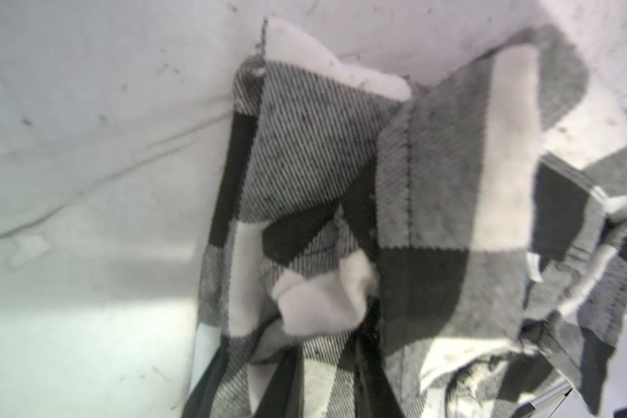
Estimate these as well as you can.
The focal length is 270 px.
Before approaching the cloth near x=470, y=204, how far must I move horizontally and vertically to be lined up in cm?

right by 3.0, then up by 6.0

